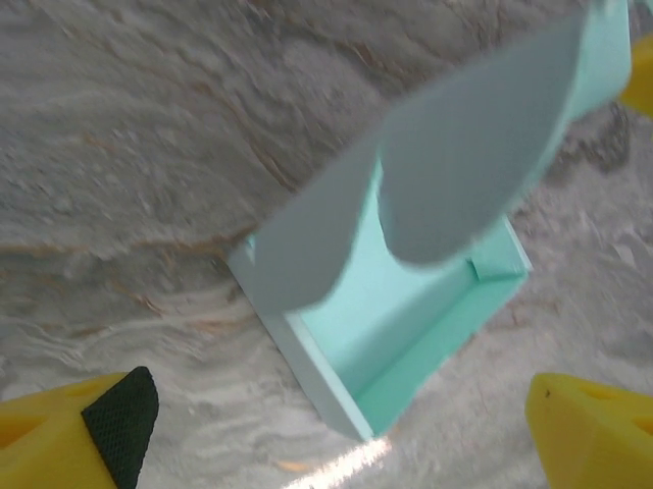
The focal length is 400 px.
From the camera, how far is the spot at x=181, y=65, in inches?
8 in
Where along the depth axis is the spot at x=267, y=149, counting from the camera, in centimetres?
22 cm
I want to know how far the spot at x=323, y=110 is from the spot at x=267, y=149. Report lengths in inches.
2 in
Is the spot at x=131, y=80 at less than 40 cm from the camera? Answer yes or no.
Yes
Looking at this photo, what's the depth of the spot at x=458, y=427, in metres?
0.25 m
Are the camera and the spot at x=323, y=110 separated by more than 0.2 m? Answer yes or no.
Yes
